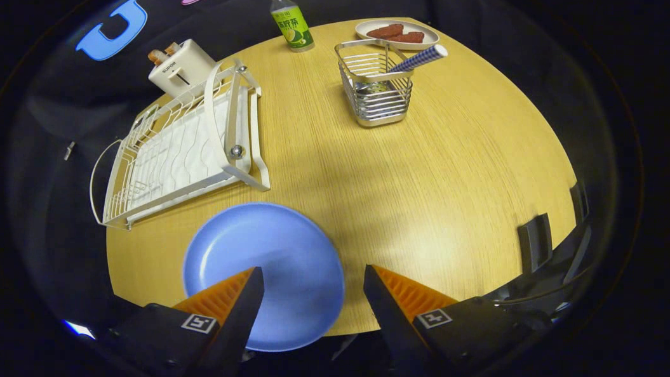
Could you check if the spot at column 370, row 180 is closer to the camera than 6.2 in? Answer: no
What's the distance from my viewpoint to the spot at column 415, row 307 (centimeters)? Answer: I'd estimate 8.2 cm.
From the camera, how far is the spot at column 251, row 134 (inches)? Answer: Depth: 11.0 in.
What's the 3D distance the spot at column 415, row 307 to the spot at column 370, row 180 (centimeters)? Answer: About 18.3 cm.
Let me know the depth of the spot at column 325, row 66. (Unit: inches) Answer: It's about 13.6 in away.
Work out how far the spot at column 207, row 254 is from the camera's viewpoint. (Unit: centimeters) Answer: That's 23.1 cm.
